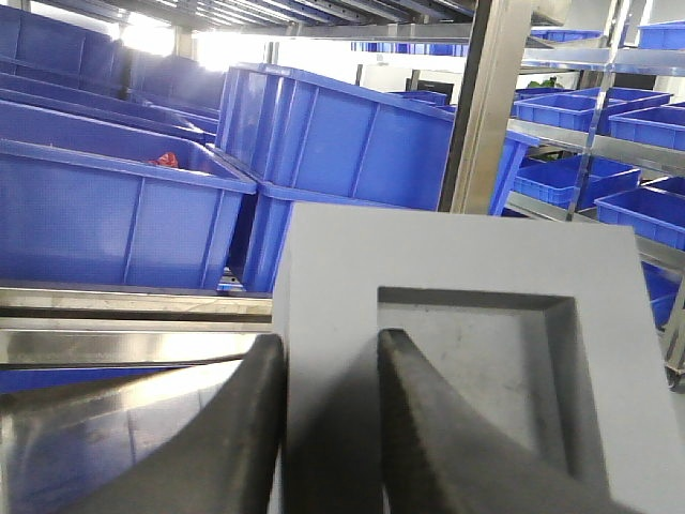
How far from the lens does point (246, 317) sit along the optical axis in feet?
2.323

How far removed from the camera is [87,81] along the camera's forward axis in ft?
5.989

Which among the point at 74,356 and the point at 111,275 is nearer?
the point at 74,356

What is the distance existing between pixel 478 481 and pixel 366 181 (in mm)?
741

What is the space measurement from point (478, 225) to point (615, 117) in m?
2.250

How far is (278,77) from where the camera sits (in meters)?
0.747

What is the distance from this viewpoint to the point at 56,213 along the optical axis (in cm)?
62.1

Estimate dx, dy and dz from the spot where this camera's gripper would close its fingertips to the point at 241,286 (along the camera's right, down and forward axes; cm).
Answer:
(-13.6, 4.8, 67.3)

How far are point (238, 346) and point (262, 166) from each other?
262 millimetres

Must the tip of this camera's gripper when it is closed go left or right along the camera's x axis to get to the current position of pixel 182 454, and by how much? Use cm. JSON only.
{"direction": "left", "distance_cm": 2.0}

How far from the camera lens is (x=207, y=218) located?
0.712 m

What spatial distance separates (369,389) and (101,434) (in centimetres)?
49.7

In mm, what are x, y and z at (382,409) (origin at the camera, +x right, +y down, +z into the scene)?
(11, 36, 110)

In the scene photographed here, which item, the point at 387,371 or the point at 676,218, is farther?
the point at 676,218

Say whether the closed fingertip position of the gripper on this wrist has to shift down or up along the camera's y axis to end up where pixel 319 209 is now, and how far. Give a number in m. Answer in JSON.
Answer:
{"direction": "up", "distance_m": 0.036}

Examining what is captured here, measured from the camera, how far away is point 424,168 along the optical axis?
829mm

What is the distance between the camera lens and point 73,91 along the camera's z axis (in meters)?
1.258

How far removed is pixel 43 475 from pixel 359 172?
0.531 metres

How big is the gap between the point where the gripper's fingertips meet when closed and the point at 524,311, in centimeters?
5.2

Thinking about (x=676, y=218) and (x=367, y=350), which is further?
(x=676, y=218)

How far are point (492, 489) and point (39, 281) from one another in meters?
0.694

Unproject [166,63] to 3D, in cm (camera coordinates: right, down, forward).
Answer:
(-58.5, -60.9, 187.9)

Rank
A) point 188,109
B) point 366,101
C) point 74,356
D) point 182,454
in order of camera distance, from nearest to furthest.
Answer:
point 182,454
point 74,356
point 366,101
point 188,109

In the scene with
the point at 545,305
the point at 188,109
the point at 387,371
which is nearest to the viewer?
the point at 387,371

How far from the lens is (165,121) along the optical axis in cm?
131.7

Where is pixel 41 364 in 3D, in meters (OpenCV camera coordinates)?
(-0.319, 0.142, 0.582)

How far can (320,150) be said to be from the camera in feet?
2.460
